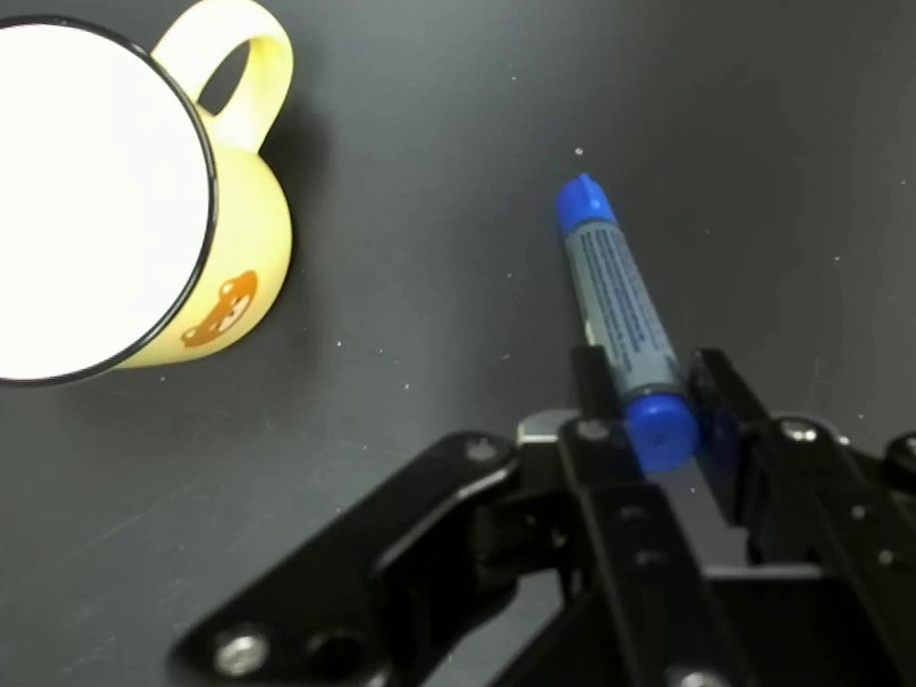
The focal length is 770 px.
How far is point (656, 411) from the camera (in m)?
0.155
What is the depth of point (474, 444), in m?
0.121
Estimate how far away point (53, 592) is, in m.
0.275
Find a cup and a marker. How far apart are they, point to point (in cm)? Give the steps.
Cup: at (72, 213), depth ≈ 19.5 cm
Marker: at (621, 319), depth ≈ 18.4 cm
Gap in the image plane ≈ 13.9 cm
Depth gap = 19.5 - 18.4 = 1.1 cm
Total distance = √(gap in the image plane² + depth gap²) = √(13.9² + 1.1²) = 13.9 cm
